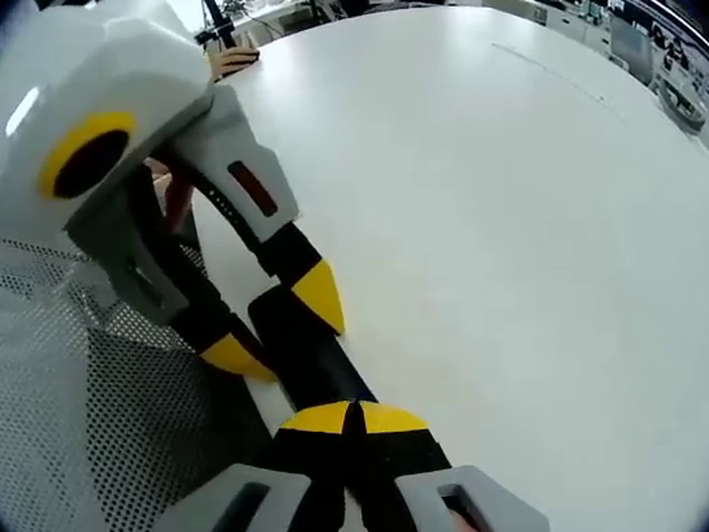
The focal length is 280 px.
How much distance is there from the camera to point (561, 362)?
0.123 meters

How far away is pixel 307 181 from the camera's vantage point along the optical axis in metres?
0.221

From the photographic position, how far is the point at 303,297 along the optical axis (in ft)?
0.418

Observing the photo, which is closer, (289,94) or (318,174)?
(318,174)

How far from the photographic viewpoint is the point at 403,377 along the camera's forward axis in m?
0.139

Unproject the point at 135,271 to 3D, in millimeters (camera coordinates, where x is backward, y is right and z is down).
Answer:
(-89, -92, 1)

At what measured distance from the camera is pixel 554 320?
135 mm

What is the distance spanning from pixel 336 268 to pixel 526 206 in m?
0.150

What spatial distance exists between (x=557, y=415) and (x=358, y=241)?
0.563 ft

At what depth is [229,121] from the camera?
0.268 feet

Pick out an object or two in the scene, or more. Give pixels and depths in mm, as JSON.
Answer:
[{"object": "remote control", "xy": [305, 351], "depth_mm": 141}]

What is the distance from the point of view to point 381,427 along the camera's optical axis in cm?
8.2

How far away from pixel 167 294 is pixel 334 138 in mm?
208

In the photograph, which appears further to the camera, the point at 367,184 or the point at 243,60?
the point at 243,60

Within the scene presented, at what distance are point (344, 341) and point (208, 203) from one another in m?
0.188

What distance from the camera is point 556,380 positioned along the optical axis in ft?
0.390

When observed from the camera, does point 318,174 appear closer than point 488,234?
No

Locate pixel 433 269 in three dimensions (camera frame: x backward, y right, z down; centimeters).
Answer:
(-16.6, 4.9, 0.2)
